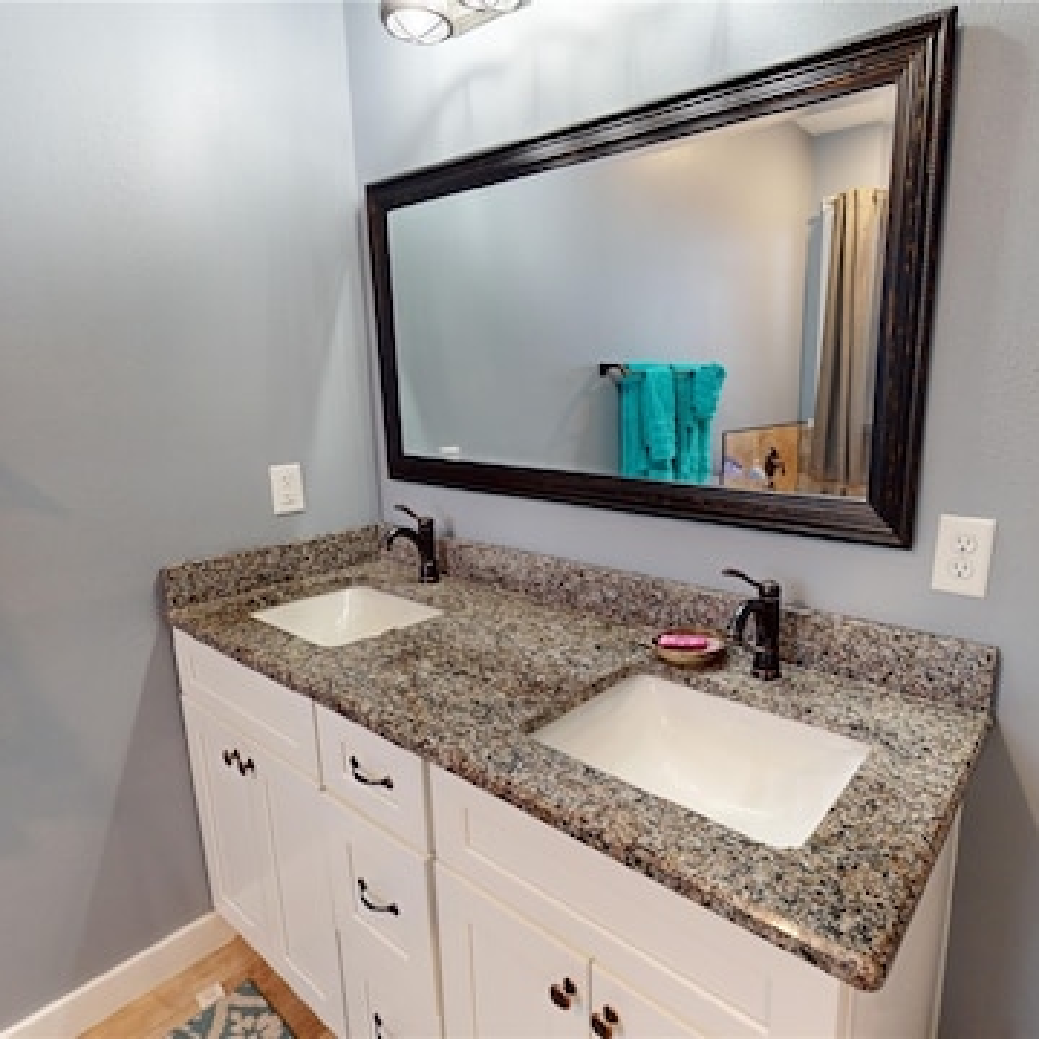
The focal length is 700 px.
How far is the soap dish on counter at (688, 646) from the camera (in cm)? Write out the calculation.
Edges: (650, 646), (727, 650)
True span ≈ 13.4 cm
Span in the image = √((727 - 650)² + (650 - 646)²) = 77 px
Distance from the camera = focal length × true span / span in the image = 700 × 13.4 / 77 = 121.8 cm
